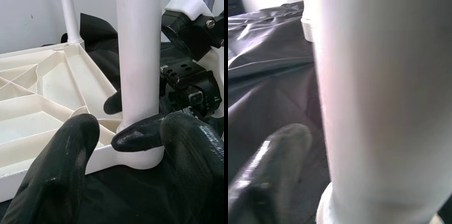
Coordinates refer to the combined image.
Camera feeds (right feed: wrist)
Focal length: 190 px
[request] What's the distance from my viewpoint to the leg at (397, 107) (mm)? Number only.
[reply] 46
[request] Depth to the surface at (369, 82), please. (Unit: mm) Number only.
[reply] 44
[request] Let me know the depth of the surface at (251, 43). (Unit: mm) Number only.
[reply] 328
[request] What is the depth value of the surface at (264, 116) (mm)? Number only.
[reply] 185
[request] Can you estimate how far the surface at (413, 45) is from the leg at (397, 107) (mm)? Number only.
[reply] 15
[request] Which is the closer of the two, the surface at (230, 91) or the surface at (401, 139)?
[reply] surface at (401, 139)
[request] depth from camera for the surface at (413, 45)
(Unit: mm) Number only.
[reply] 39
